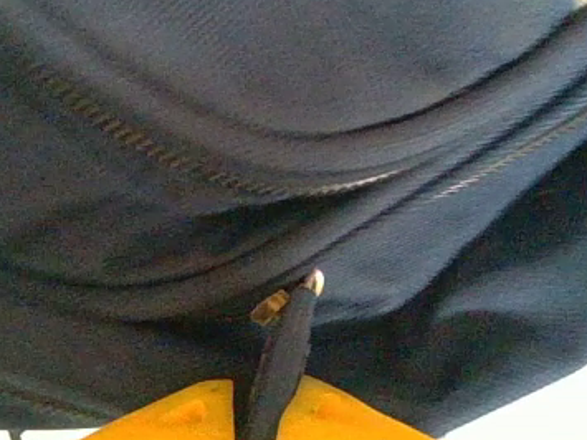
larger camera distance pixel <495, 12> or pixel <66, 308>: pixel <66, 308>
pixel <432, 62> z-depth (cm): 8.1
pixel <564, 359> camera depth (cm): 12.4
